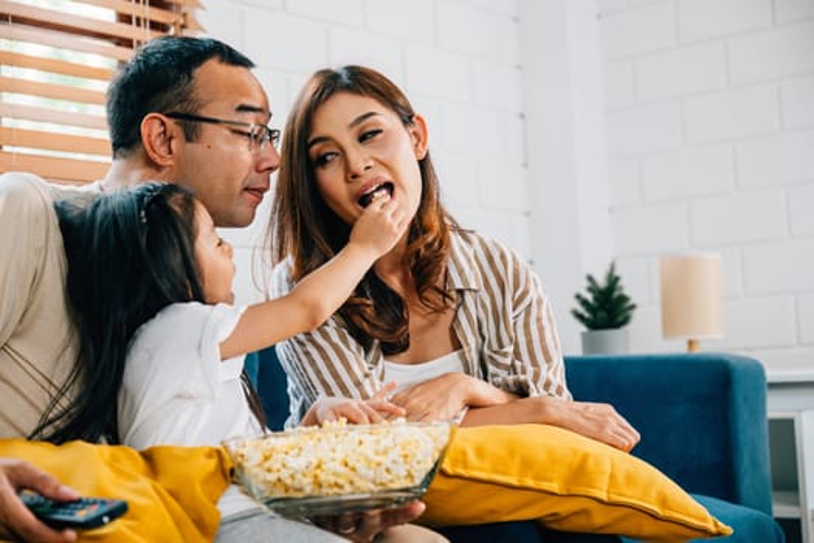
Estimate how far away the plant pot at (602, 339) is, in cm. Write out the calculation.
Edges: (581, 344), (629, 340)
Actual span ≈ 13.9 cm
Apparent span = √((629 - 581)² + (344 - 340)²) = 48 px
Focal length ≈ 1020 px
Depth = focal length · actual span / apparent span = 1020 · 13.9 / 48 = 295.4 cm
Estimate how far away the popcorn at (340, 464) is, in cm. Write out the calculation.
Edges: (227, 450), (450, 436)
Actual span ≈ 20.8 cm
Apparent span = √((450 - 227)² + (450 - 436)²) = 223 px
Depth = focal length · actual span / apparent span = 1020 · 20.8 / 223 = 95.1 cm
